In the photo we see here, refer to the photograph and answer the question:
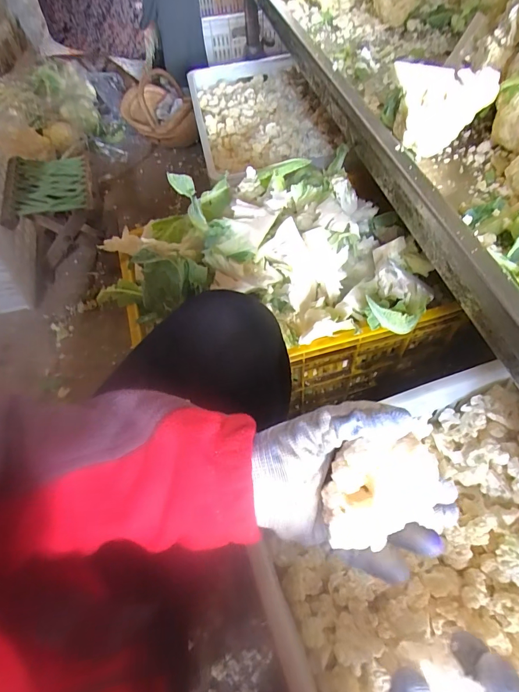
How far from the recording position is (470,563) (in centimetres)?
42.8

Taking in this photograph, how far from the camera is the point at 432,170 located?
47.2cm

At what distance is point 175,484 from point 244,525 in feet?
0.164

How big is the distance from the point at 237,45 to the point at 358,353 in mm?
1199

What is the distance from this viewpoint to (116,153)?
4.058 feet

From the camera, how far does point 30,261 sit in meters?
0.929

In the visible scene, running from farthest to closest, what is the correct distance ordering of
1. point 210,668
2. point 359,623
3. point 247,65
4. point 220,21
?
1. point 220,21
2. point 247,65
3. point 210,668
4. point 359,623

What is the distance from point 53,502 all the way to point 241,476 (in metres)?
0.116

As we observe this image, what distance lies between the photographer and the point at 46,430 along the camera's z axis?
255 millimetres

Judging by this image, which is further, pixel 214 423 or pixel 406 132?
pixel 406 132

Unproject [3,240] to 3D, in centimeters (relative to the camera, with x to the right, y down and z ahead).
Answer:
(-55.0, -22.7, 80.3)

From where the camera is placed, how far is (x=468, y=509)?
1.485 ft

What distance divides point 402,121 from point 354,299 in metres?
0.222

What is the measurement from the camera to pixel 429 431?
1.583 ft

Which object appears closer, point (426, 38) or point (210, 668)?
point (210, 668)

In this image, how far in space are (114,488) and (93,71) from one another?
5.854 ft

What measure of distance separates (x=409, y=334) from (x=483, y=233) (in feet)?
0.595

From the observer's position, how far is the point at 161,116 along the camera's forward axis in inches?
52.87

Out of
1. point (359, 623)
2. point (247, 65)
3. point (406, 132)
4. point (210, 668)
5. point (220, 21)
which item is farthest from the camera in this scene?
point (220, 21)

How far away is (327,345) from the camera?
0.500 metres

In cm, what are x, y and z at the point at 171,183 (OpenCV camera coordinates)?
(-12.0, -22.2, 51.1)

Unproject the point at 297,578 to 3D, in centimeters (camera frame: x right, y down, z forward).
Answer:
(4.3, 26.8, 43.2)
